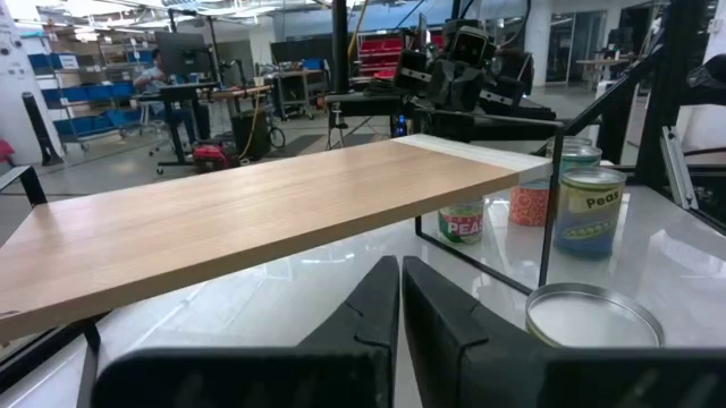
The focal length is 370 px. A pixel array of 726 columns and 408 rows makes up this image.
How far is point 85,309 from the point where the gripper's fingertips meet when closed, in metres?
0.158

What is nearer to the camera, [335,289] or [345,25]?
[335,289]

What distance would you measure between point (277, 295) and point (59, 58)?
607.8 cm

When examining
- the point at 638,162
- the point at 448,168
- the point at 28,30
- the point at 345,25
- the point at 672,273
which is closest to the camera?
the point at 448,168

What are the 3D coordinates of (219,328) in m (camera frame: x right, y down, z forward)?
(-0.148, 0.122, 0.369)

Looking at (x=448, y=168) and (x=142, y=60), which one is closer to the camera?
(x=448, y=168)

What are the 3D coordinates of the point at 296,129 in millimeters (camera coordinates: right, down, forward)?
(-994, -1109, 5249)

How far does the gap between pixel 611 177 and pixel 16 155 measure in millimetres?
6432

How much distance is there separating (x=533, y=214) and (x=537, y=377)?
1.749 feet

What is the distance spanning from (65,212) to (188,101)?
421.6cm

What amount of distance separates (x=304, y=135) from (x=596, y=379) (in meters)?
5.181

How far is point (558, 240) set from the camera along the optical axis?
0.460 metres

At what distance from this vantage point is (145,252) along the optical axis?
208 millimetres

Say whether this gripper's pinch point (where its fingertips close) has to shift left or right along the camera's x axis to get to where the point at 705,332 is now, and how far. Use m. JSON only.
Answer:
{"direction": "right", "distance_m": 0.285}

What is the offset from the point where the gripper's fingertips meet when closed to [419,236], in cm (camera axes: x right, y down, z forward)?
(6.6, 2.3, 42.2)

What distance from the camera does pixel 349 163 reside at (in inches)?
14.07

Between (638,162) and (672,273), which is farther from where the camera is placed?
(638,162)

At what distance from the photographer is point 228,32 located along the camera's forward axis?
4421mm

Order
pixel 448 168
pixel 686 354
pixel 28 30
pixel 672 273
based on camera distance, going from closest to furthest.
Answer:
pixel 686 354, pixel 448 168, pixel 672 273, pixel 28 30

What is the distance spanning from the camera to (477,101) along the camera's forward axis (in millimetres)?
536

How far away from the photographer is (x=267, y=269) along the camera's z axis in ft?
1.555

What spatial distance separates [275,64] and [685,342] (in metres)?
4.968

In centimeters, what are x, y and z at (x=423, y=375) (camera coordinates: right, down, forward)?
(1.2, 3.6, 7.8)

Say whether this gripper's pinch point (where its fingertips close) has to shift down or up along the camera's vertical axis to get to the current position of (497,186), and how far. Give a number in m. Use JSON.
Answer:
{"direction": "up", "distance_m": 0.036}

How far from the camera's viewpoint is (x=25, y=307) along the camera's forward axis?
165 mm

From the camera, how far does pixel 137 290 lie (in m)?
0.180

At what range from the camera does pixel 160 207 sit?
27.7 cm
